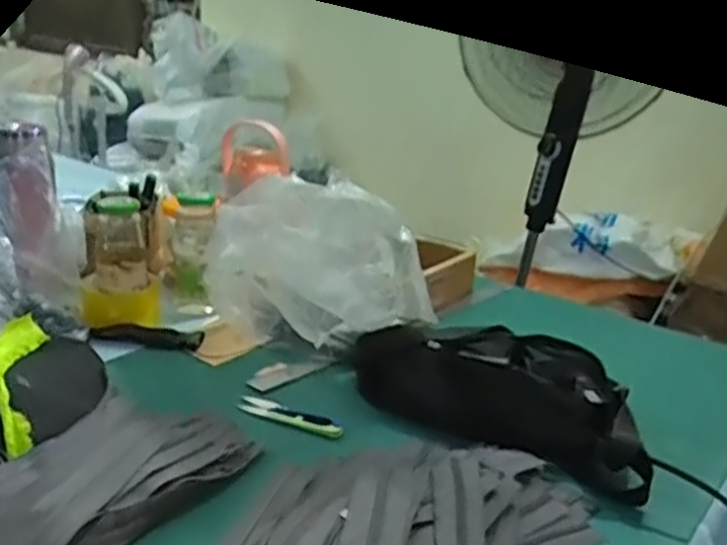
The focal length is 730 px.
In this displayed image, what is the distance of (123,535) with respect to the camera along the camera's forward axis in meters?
0.537

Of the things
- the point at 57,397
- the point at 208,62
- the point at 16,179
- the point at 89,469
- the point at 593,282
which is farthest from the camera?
the point at 208,62

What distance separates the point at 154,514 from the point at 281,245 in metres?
0.291

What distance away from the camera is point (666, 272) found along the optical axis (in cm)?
184.6

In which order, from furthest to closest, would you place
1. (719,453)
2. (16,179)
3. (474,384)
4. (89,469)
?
(719,453) > (16,179) > (474,384) > (89,469)

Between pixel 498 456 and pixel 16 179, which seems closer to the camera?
pixel 498 456

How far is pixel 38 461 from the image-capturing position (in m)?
0.547

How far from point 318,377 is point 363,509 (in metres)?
0.334

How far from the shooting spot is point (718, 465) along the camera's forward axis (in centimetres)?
115.7

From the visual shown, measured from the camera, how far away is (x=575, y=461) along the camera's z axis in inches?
26.88

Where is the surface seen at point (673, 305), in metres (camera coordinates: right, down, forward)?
(0.809, 0.086, 1.933)

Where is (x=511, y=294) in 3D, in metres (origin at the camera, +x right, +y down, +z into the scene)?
(0.230, 0.035, 1.142)

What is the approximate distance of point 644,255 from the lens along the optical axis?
182.0cm

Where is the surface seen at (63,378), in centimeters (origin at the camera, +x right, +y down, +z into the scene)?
(-26.6, 9.4, 63.6)

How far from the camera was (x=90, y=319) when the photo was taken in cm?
88.6

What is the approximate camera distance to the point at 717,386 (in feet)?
3.474

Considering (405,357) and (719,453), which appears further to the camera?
(719,453)

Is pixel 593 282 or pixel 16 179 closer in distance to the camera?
pixel 16 179

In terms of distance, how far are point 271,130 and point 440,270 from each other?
321mm

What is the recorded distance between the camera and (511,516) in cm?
58.7

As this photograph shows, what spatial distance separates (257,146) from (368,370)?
39.2 centimetres

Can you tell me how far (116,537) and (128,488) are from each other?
0.126 feet

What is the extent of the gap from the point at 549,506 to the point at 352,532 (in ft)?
0.744
